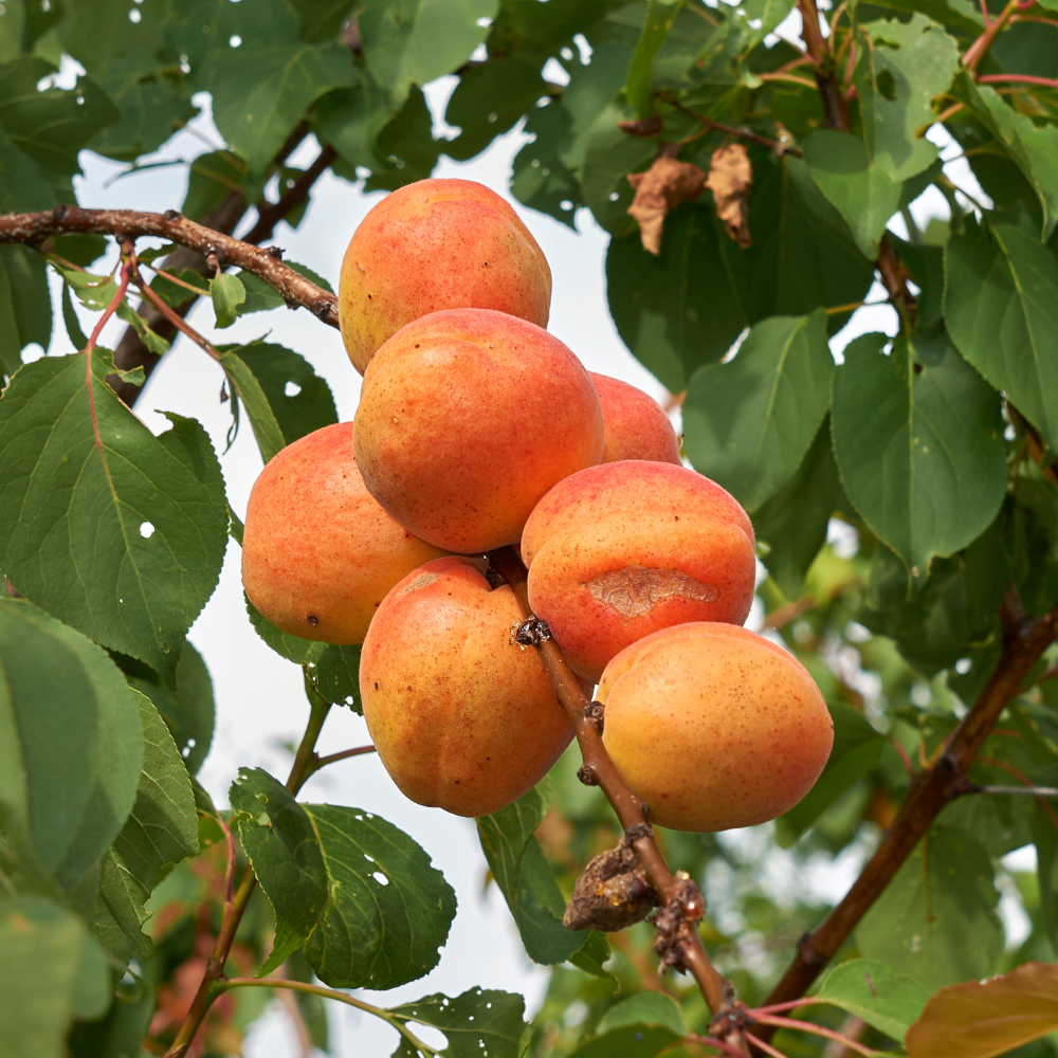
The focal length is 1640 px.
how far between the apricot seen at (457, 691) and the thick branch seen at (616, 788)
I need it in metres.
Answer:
0.046 m
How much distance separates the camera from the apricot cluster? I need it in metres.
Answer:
0.325 m
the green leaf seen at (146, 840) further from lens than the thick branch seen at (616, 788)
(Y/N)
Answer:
Y
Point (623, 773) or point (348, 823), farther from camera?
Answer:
point (348, 823)
